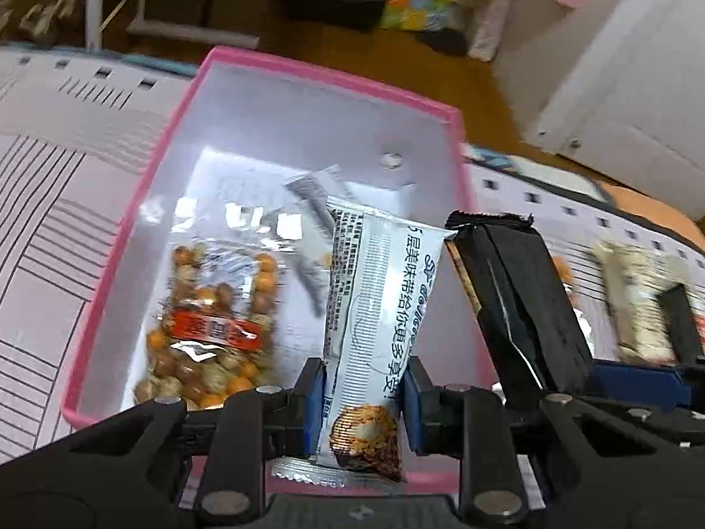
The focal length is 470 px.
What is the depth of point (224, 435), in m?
0.077
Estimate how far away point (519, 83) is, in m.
1.441
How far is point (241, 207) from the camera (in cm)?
37.2
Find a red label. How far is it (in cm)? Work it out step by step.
Pixel: (195, 326)
Endpoints: (171, 322), (261, 338)
Apparent span = sqrt((261 - 171)^2 + (338 - 322)^2) = 91 px
Real span: about 5.8 cm
Distance = focal length * real span / apparent span = 470 * 5.8 / 91 = 30.0 cm
